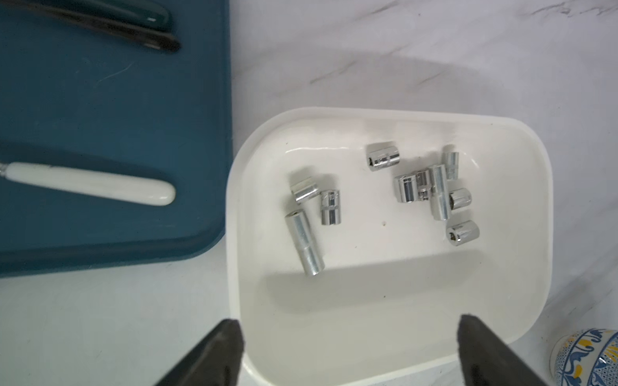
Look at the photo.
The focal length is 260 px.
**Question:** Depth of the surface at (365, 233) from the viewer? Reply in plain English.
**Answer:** The surface at (365, 233) has a depth from the camera of 22.9 cm.

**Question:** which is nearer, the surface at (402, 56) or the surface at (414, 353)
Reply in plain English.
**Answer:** Comparing how far the surface at (402, 56) and the surface at (414, 353) are from the camera, the nearer is the surface at (414, 353).

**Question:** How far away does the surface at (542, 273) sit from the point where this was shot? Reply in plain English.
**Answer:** Seen from the camera, the surface at (542, 273) lies at a depth of 19.9 cm.

